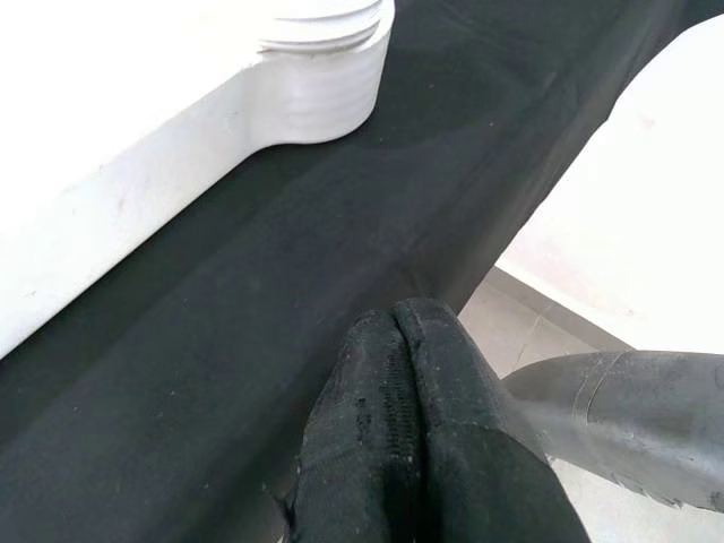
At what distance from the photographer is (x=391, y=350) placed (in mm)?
73

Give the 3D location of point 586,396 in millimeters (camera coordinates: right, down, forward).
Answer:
(178, 101, 366)

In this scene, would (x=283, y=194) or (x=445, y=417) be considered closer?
(x=445, y=417)

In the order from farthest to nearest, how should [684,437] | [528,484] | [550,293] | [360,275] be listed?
[550,293]
[684,437]
[360,275]
[528,484]

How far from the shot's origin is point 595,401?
356mm

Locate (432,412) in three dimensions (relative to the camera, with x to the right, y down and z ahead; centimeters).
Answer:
(0.9, 1.9, 6.2)

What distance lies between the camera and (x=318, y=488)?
0.055 metres

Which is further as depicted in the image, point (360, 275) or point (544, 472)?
point (360, 275)

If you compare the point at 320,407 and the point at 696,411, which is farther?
the point at 696,411

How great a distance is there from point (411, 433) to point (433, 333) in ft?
0.061

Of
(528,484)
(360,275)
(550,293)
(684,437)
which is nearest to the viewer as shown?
(528,484)

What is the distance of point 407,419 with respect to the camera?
6.2 centimetres

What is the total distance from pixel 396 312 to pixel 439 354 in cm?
2.0

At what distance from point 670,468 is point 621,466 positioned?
0.133 feet

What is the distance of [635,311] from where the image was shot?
754mm

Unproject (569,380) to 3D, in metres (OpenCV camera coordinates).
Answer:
(0.176, 0.094, 0.392)

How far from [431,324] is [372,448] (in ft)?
0.087

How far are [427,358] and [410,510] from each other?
0.022m

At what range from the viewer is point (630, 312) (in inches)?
30.09

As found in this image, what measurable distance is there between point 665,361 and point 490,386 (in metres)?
0.346

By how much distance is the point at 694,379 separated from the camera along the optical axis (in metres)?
0.309

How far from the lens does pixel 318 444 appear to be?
0.060 meters

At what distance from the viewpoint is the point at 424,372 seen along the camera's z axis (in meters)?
0.067
